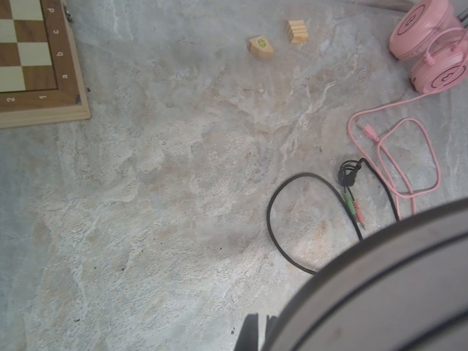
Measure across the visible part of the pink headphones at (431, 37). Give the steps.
Real size ≈ 16.2 cm
Edges: (412, 8), (460, 82)
Size in the image = √((460 - 412)² + (82 - 8)²) = 88 px
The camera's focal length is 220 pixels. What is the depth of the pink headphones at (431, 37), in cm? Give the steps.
Depth = focal length × real size / size in the image = 220 × 16.2 / 88 = 40.5 cm
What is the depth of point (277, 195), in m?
0.33
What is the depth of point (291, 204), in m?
0.33
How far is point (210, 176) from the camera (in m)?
0.30
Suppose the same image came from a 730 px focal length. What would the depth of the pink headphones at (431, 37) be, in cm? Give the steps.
Depth = focal length × real size / size in the image = 730 × 16.2 / 88 = 134.4 cm
